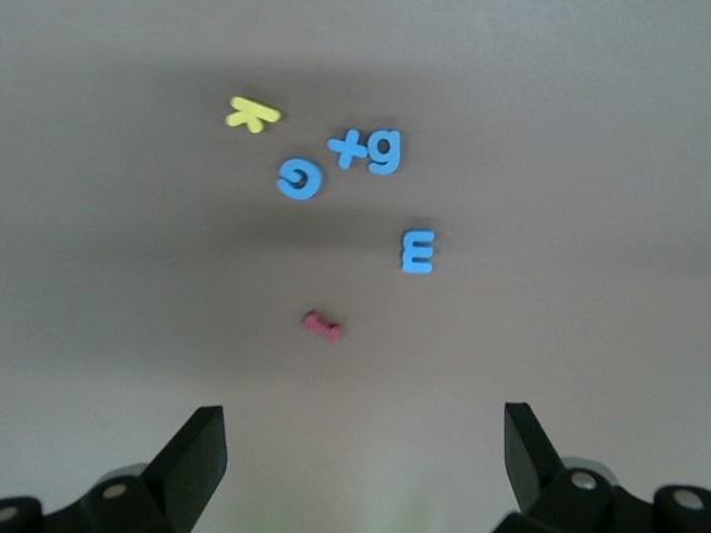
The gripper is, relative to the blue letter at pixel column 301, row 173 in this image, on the right.
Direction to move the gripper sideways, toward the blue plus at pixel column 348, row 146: left.
